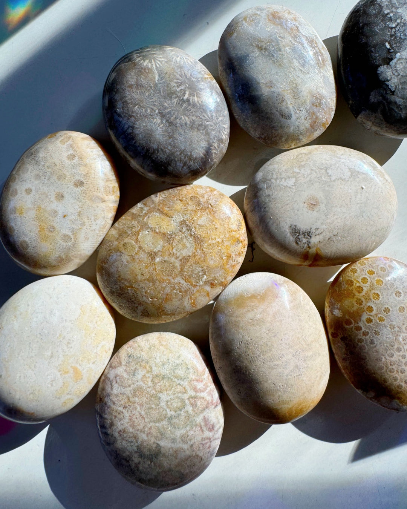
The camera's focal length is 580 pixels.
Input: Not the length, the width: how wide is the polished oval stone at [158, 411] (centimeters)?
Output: The polished oval stone at [158, 411]: about 4.9cm.
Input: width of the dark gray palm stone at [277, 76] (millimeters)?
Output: I'd estimate 43mm.
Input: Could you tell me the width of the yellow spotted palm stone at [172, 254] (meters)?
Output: Something like 0.047m.
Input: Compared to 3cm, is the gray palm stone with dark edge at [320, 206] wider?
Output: Yes.
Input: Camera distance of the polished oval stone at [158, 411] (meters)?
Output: 0.227m from the camera.
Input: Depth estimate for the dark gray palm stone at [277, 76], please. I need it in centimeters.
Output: It's 22.8cm away.
